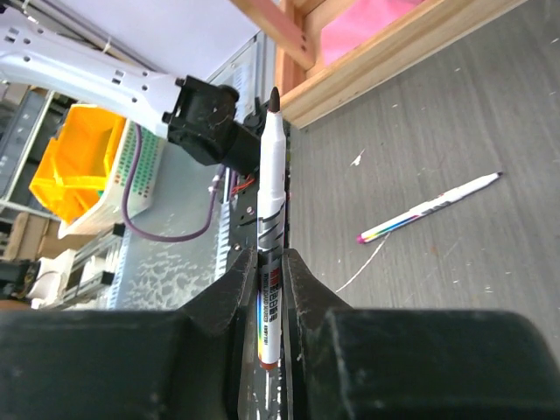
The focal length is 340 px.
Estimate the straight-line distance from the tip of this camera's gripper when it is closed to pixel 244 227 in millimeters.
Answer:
328

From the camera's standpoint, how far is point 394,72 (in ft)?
1.238

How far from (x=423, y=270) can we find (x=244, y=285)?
9.12 inches

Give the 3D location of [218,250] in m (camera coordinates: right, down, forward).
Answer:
(-0.083, 0.054, 0.503)

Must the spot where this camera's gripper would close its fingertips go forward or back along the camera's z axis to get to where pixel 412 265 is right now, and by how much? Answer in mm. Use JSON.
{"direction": "forward", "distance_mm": 145}

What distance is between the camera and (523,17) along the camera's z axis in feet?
0.979

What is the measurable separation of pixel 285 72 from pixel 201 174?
251 millimetres

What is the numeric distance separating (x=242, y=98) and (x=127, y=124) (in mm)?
262

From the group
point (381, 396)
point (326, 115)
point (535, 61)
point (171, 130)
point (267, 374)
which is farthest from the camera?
point (326, 115)

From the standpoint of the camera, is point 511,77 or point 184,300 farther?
point 184,300

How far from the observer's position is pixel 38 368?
31 mm

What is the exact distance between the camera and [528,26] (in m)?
0.293

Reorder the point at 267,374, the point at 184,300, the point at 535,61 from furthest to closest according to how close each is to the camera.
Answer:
the point at 184,300
the point at 267,374
the point at 535,61

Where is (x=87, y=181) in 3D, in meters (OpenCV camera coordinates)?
(-0.385, -0.066, 0.699)

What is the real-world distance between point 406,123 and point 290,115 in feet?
0.506

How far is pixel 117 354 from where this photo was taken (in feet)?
0.104

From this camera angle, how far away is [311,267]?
1.225 ft

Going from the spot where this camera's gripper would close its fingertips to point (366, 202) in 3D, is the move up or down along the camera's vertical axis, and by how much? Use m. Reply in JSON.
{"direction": "up", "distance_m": 0.029}

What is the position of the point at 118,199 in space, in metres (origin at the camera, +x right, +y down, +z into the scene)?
(-0.311, -0.028, 0.680)

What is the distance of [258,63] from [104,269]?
23.09 inches

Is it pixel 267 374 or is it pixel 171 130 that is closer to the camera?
pixel 267 374

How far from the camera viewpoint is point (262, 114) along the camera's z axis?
20.98 inches

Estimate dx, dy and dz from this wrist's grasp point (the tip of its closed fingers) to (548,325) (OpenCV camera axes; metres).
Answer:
(0.177, 0.054, 0.068)

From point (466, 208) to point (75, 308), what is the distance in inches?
36.55

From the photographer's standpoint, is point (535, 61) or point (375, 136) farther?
point (375, 136)

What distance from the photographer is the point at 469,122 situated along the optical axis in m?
0.301

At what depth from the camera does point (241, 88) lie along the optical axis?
0.632 metres
